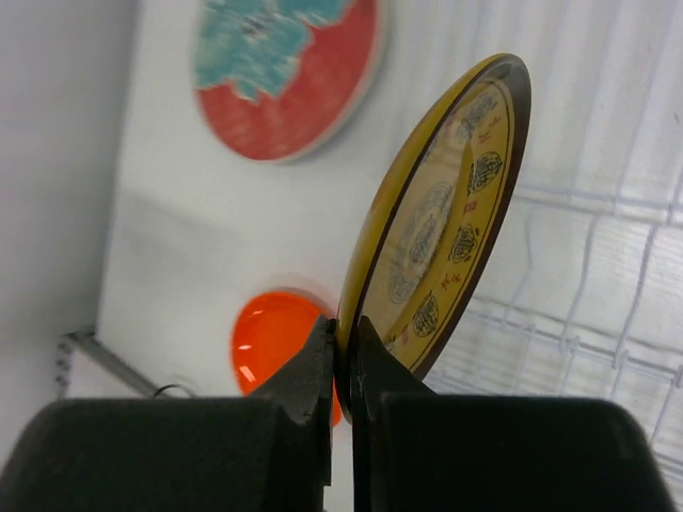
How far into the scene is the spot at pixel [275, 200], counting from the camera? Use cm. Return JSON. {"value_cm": 43.5}
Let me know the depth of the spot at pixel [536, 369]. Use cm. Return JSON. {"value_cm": 33.0}
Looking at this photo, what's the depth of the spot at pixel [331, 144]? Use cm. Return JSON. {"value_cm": 39.8}
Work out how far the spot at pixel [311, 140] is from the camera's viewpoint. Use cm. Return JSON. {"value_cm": 36.2}
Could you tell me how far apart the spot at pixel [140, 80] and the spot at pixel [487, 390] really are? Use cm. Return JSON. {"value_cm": 52.1}
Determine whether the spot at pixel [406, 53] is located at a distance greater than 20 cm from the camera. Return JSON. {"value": true}
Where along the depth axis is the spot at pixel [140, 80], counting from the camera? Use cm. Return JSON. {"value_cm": 51.6}
